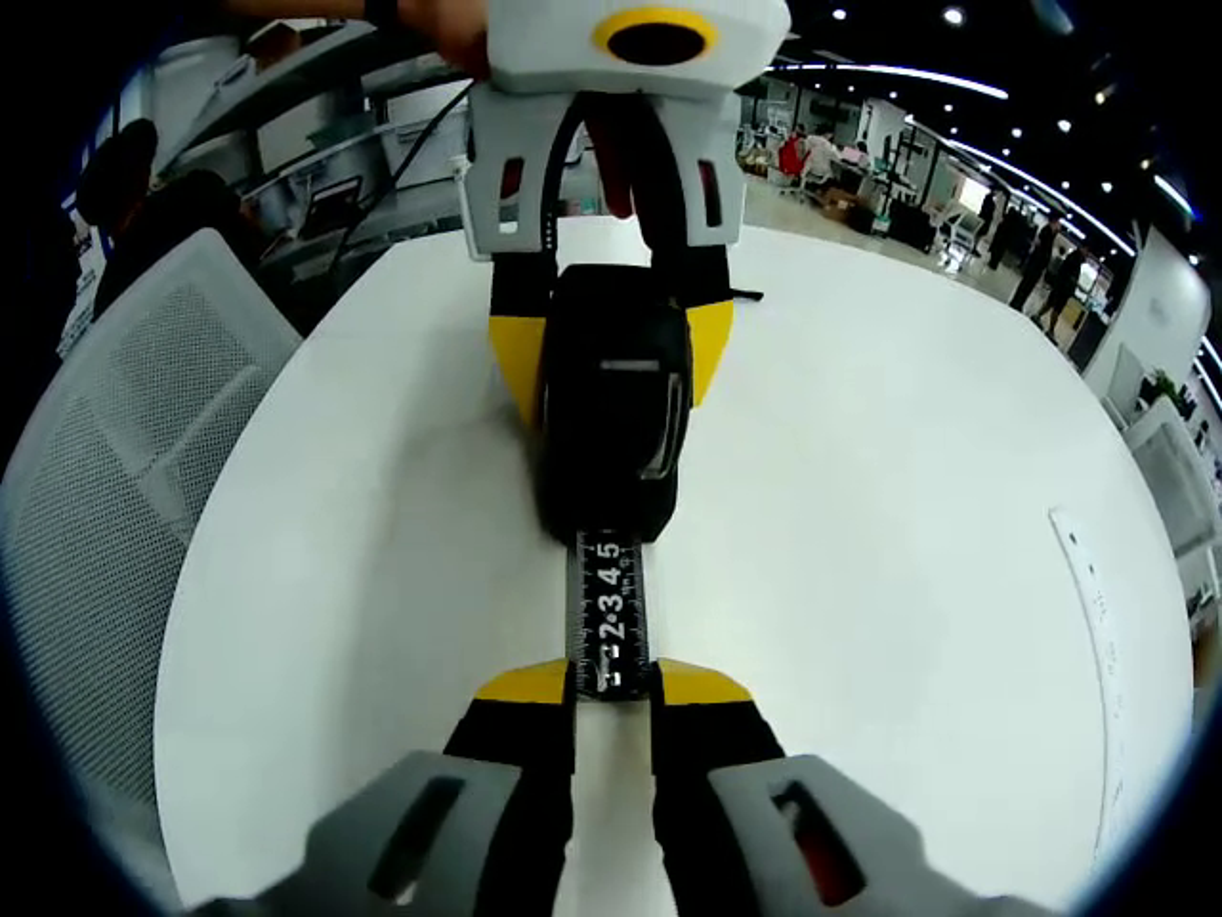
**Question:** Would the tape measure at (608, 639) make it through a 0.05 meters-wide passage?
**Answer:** yes

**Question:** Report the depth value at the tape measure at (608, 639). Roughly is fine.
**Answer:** about 0.12 meters

